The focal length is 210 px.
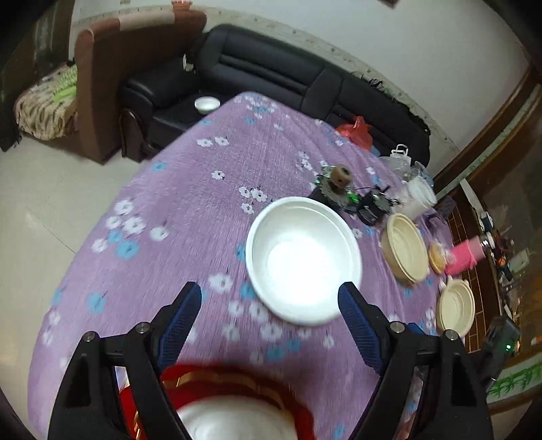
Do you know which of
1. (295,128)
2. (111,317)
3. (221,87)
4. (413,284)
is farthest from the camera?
(221,87)

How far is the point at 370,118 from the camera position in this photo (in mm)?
1126

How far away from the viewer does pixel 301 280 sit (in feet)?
0.87

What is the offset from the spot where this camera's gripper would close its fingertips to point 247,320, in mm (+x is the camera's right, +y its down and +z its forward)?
(-26, 71, 91)

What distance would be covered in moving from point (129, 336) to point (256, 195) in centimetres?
27.5

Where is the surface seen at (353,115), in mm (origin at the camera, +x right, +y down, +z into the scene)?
(538, -728, 1136)

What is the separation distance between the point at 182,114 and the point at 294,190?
879mm

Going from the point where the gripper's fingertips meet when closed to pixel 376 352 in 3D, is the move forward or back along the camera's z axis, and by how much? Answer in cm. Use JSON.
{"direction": "back", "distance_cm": 6.6}

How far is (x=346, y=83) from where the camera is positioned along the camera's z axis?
1.03 meters

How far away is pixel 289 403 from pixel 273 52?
1493mm

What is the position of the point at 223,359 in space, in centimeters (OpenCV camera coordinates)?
(-5.0, 14.2, 18.8)

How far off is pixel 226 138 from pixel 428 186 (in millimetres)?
487

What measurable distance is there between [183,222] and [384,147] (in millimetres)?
1437

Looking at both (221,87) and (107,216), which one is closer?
(107,216)

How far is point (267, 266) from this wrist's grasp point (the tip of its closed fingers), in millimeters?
126

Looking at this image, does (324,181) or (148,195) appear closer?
(148,195)

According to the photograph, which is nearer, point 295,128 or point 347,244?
point 347,244

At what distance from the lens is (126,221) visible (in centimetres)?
21.1

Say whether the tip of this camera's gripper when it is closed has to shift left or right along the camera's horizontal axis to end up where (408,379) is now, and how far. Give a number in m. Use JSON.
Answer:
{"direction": "right", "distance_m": 0.045}

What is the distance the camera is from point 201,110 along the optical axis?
87.7cm

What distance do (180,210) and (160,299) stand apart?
0.375ft

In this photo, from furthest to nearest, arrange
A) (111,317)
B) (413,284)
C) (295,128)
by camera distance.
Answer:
(295,128) → (413,284) → (111,317)

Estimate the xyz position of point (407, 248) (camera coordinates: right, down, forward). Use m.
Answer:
(0.310, 0.046, 0.395)

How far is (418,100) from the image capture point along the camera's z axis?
1.07 meters

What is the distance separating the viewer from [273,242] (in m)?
0.27

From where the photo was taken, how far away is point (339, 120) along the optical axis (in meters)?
1.16

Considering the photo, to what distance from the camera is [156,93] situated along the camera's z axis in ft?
2.54
